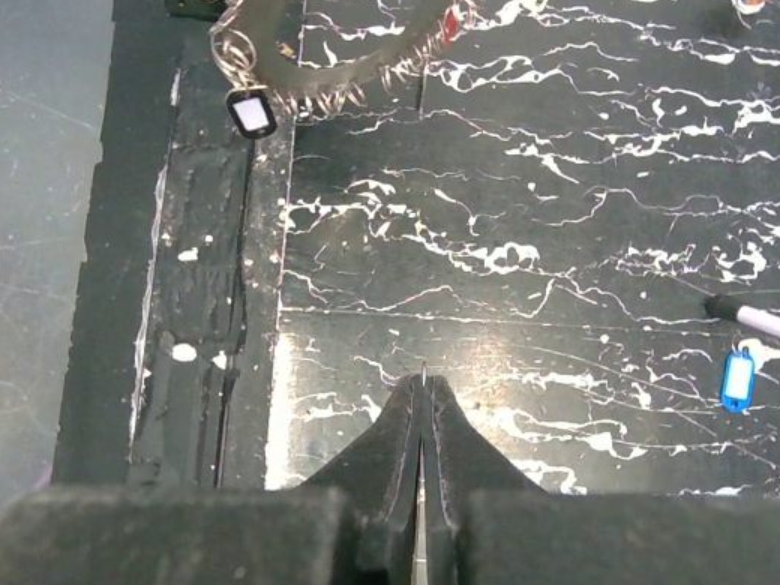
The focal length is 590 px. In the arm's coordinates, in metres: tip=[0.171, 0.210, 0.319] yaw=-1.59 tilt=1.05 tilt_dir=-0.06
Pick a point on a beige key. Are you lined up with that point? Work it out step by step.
Beige key: pixel (764, 353)
Going straight down, the gripper lands at: (400, 413)
Gap right in the picture ~ 0.292 m
Gap up in the picture ~ 0.049 m
Picture right, in the arm's axes = (cos(yaw), sin(yaw)) = (cos(-1.59), sin(-1.59)) = (-0.019, -1.000)
Picture up, in the arm's axes = (-sin(yaw), cos(yaw)) = (1.000, -0.019)
Move = gap right * picture right + gap up * picture up = 0.292 * (-0.019, -1.000) + 0.049 * (1.000, -0.019) = (0.043, -0.293) m
New position = tip + move = (0.171, 0.210) + (0.043, -0.293) = (0.214, -0.083) m
Distance to move = sqrt(0.043**2 + (-0.293)**2) = 0.296 m
Lined up (within 0.02 m)? 0.296 >= 0.02, so no
